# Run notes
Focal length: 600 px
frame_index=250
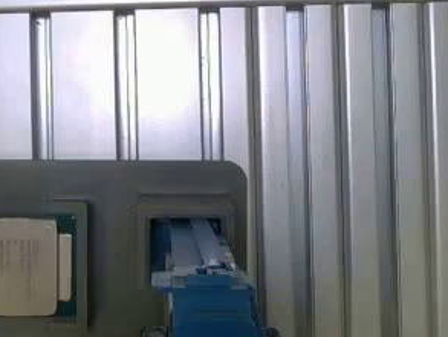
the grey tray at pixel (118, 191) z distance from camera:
0.27m
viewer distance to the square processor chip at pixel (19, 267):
0.25m
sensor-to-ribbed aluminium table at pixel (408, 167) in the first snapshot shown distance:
0.29m
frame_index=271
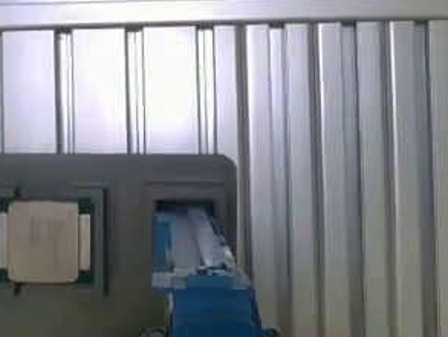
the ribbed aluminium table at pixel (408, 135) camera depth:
0.34m
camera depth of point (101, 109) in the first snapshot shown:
0.28m
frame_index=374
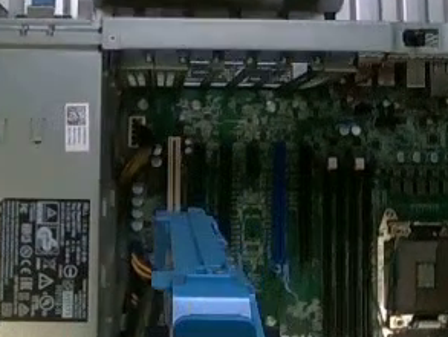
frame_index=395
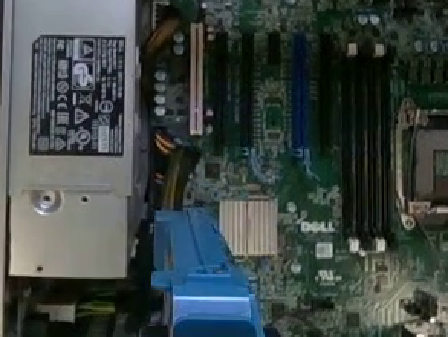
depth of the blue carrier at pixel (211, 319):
0.12m
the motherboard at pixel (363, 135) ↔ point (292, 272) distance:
0.12m
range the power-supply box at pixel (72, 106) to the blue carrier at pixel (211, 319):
0.22m
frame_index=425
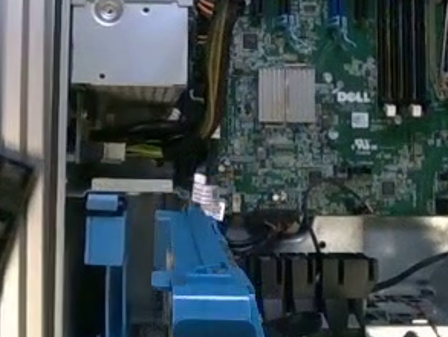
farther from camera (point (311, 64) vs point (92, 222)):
Point (311, 64)
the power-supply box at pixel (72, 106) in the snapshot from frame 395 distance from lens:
0.31m
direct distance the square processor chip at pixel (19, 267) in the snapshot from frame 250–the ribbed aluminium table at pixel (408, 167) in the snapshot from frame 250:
0.18m
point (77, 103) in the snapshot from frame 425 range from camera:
0.33m
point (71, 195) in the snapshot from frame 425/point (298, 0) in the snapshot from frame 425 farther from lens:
Point (298, 0) in the snapshot from frame 425
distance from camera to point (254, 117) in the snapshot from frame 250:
0.28m
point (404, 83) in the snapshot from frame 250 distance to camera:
0.29m
